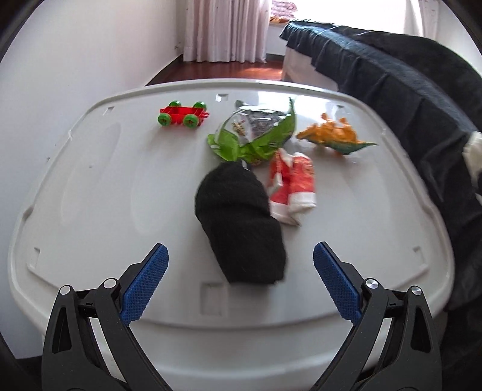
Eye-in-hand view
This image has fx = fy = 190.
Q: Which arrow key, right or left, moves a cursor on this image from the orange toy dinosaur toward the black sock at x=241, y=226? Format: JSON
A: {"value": "left"}
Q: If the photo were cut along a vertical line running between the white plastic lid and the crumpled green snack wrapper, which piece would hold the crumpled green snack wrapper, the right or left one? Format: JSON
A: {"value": "right"}
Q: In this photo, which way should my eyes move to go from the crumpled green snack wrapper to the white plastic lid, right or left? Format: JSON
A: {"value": "left"}
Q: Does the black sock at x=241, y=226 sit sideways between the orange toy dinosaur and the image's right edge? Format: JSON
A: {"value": "no"}
